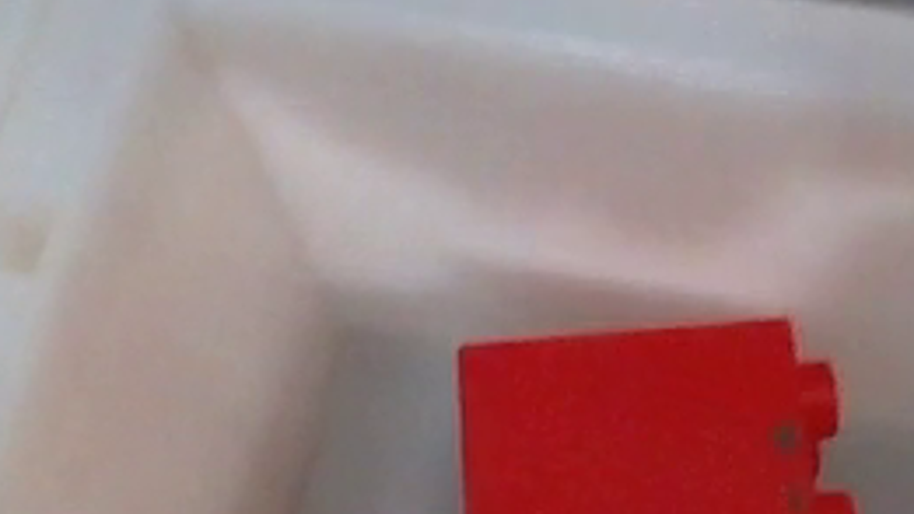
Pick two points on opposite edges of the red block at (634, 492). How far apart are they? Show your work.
Actual span ~ 3.8 cm
Opposite edges: (466, 506), (815, 477)
Apparent span = sqrt((815 - 466)**2 + (506 - 477)**2) = 350 px
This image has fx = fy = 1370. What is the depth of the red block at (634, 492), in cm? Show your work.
Depth = focal length * actual span / apparent span = 1370 * 3.8 / 350 = 14.9 cm
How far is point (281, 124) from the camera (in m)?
0.133
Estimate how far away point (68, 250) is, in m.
0.112
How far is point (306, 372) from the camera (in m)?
0.174
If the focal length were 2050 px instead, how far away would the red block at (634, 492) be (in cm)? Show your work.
Depth = focal length * actual span / apparent span = 2050 * 3.8 / 350 = 22.3 cm
